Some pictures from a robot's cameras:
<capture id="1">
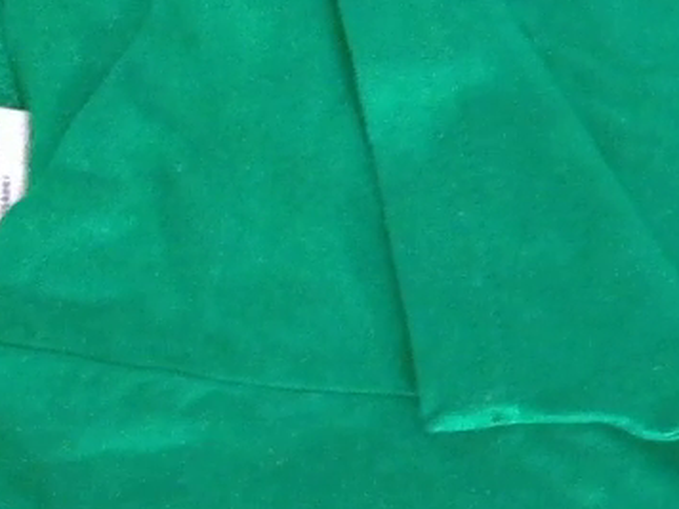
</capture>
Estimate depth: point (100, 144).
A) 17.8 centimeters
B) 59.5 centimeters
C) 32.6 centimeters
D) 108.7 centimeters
A)
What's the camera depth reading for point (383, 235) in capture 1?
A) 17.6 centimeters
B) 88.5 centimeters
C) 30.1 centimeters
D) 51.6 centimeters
A)
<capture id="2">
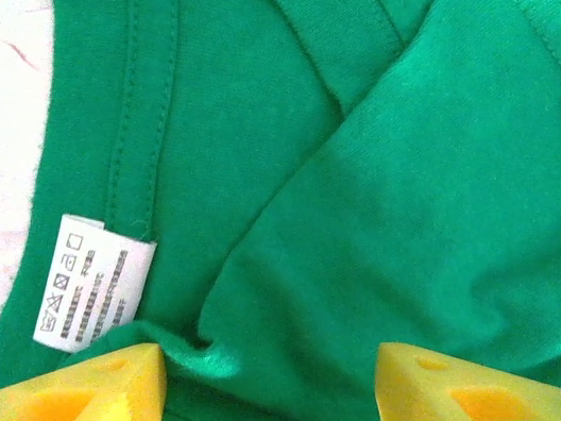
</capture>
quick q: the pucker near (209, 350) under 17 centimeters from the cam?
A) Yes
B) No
A)
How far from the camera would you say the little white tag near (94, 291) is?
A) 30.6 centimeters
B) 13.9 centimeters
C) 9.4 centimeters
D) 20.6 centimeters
C)
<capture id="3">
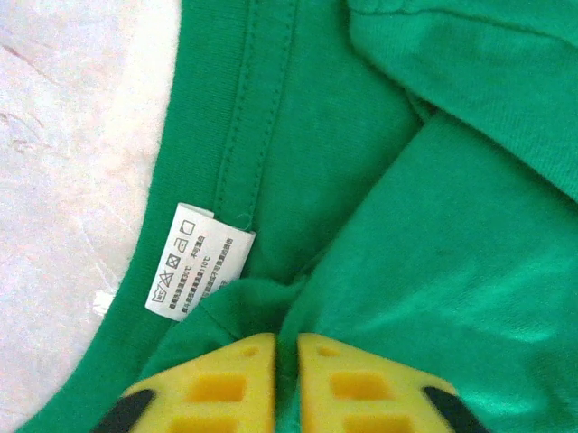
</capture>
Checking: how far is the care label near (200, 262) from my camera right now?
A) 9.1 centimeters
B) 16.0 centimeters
A)
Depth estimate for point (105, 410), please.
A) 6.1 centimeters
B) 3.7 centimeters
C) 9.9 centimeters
C)
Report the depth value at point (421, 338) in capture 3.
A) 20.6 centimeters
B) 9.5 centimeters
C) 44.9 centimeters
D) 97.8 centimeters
B)
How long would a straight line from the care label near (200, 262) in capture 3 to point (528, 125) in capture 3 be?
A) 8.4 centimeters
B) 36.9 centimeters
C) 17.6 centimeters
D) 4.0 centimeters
A)
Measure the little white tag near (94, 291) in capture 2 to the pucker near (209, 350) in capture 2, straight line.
3.0 centimeters.
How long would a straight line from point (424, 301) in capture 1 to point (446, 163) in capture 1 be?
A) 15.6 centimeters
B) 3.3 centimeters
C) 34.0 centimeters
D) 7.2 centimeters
B)
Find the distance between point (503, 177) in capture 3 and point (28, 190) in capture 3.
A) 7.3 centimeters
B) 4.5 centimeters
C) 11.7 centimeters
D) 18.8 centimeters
C)
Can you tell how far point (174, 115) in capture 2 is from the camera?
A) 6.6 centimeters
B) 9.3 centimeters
B)
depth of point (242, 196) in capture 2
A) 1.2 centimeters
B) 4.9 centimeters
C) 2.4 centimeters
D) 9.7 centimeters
D)
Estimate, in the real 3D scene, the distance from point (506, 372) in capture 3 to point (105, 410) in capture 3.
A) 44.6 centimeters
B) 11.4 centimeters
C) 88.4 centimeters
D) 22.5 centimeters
B)
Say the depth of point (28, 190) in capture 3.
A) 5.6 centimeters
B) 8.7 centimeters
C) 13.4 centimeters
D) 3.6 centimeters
B)
